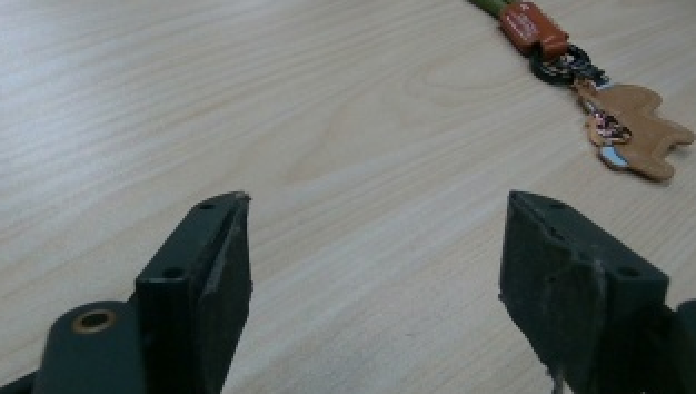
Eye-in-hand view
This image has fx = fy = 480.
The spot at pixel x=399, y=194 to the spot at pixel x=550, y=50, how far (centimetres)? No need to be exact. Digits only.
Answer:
12
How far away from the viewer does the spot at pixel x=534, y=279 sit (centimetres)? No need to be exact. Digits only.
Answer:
9
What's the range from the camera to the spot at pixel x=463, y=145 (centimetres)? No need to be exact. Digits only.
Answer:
19
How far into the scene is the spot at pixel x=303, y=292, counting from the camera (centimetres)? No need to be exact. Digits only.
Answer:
14
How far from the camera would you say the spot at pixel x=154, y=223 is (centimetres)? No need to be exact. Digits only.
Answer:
16
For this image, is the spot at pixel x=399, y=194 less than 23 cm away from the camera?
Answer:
yes
